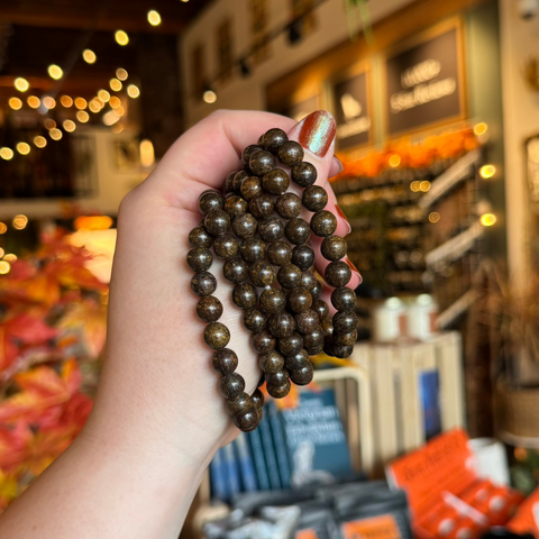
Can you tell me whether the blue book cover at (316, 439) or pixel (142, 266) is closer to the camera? The nearer to the camera, of the blue book cover at (316, 439) and pixel (142, 266), is pixel (142, 266).
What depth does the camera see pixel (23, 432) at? From the lens, pixel (23, 432) is about 127.9cm away.
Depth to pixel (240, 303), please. In camera coordinates, pixel (240, 303) has a depth of 106.0cm.
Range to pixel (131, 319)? Relative to the camera, pixel (131, 319) sits at a depth of 107.2cm.
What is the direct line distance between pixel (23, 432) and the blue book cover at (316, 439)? distance from pixel (23, 432) to the blue book cover at (316, 439) is roughly 66.6cm
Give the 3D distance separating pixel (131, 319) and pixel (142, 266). Measured in 3D, the distance from pixel (131, 319) to pixel (142, 266) is 7.1cm.
